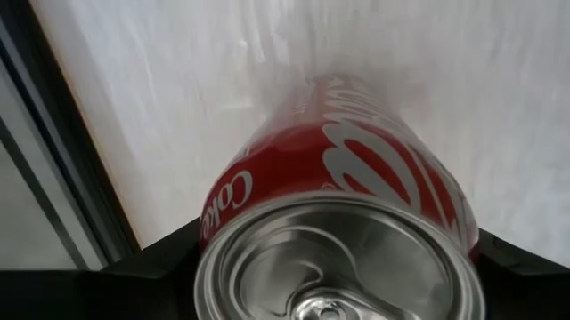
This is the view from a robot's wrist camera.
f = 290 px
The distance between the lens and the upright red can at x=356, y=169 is 0.060 m.
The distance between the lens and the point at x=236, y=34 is 0.151 m.
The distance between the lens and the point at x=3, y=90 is 0.170 m.
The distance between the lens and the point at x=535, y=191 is 0.163 m.
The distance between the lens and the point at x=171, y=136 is 0.181 m.
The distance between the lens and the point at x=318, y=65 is 0.152 m.
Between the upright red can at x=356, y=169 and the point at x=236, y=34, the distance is 0.122 m.
